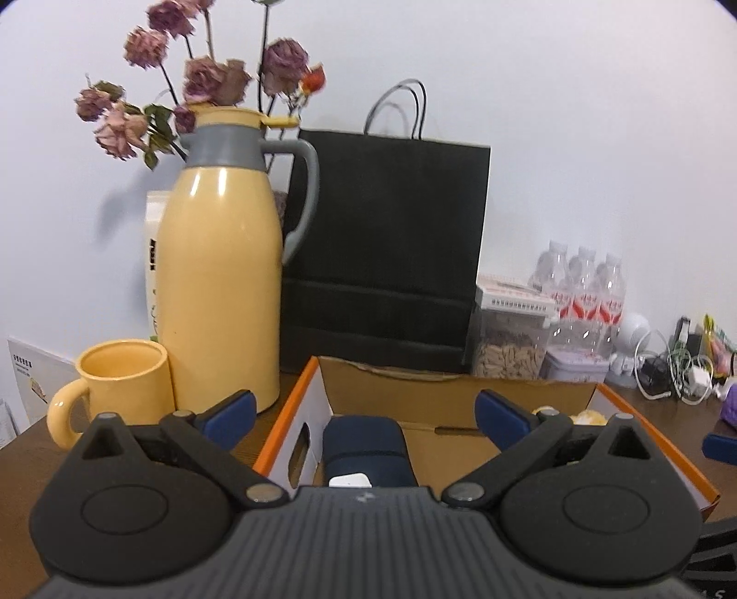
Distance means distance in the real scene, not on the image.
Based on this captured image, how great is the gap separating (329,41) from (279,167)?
0.244 meters

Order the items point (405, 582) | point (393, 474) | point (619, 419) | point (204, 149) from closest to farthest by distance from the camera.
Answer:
point (405, 582), point (619, 419), point (393, 474), point (204, 149)

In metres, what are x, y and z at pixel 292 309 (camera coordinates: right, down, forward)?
(-0.096, 0.003, 0.442)

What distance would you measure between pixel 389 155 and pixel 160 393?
0.370m

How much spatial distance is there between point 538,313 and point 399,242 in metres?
0.193

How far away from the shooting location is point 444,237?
412mm

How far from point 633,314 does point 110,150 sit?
2.762 feet

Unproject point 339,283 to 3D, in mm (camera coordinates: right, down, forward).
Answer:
(-35, -31, 437)

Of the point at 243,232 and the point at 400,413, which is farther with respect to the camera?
the point at 400,413

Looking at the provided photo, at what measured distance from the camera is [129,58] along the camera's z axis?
28.9 centimetres

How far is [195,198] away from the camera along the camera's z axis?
0.276 metres

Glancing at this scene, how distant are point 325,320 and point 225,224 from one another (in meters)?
0.198

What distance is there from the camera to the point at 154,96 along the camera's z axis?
0.472 meters

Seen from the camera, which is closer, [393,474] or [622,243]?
[393,474]

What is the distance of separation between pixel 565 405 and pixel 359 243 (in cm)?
31.7

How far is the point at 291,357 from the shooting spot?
0.452 metres

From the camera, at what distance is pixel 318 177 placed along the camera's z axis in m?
0.320

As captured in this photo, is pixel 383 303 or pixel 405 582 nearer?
pixel 405 582

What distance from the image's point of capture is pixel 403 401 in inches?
13.46

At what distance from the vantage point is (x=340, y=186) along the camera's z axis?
1.364 feet

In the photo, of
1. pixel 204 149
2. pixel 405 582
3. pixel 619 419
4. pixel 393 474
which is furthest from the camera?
pixel 204 149

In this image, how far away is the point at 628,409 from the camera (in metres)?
0.261

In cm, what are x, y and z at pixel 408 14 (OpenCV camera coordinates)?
(7.3, -50.3, 42.7)
